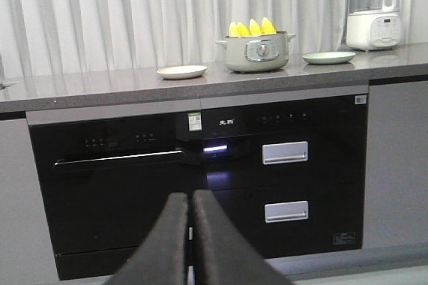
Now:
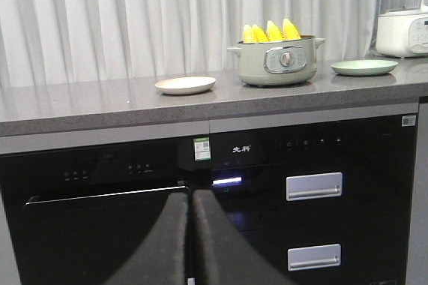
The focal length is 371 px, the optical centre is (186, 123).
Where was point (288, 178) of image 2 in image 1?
[264, 146]
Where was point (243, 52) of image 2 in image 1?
[229, 45]
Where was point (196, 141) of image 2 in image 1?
[189, 115]
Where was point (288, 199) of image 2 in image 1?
[264, 163]
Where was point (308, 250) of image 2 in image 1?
[281, 206]
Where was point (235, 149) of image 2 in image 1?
[221, 122]
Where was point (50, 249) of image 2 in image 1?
[73, 202]
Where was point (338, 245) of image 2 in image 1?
[306, 202]
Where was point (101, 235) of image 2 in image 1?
[114, 191]
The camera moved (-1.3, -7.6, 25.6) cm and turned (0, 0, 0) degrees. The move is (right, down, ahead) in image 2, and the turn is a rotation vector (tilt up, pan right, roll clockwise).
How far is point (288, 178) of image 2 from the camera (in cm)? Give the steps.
In image 1: (264, 146)
Lens distortion: small
With the camera's turn undone = (264, 146) rotated by (0, 0, 0) degrees = (264, 146)
Parallax in y = 146 - 178 = -32 px
Pixels from centre = 146 - 123 = 23 px
Depth = (focal length * move down - pixels from centre * move ahead) / parallax = (371 * (-7.6) - 23 * 25.6) / (-32) = (-2819.6 - 588.8) / (-32) = -3408.4 / (-32) = 106.5 cm
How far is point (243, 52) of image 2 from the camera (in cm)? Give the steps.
In image 1: (229, 45)
Lens distortion: small
With the camera's turn undone = (229, 45) rotated by (0, 0, 0) degrees = (229, 45)
Parallax in x = 229 - 243 = -14 px
Pixels from centre = 229 - 186 = 43 px
Depth = (focal length * move right - pixels from centre * move ahead) / parallax = (371 * (-1.3) - 43 * 25.6) / (-14) = (-482.3 - 1100.8) / (-14) = -1583.1 / (-14) = 113.1 cm
